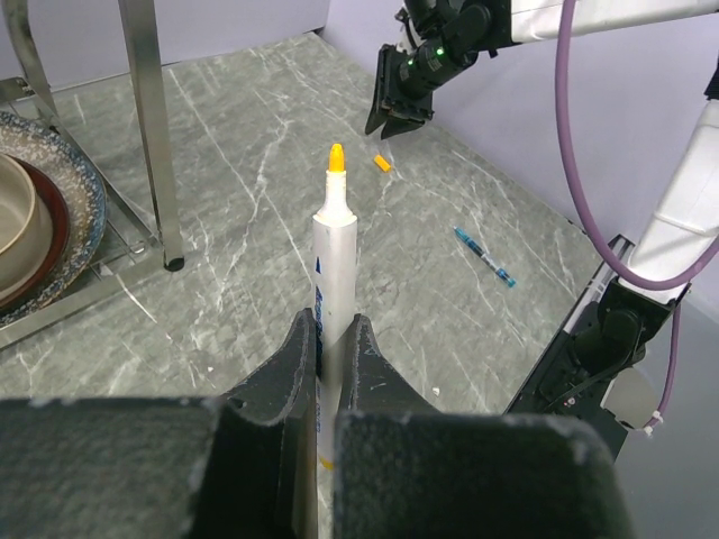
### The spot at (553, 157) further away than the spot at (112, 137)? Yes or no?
yes

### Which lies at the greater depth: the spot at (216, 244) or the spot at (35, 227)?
Probably the spot at (216, 244).

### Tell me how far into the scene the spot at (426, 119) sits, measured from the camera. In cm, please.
62.6 cm.

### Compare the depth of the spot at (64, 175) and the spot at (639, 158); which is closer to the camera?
That would be the spot at (64, 175).

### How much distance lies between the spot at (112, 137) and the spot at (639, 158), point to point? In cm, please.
approx 76.8 cm

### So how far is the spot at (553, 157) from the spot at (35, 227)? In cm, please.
74.2 cm or so.

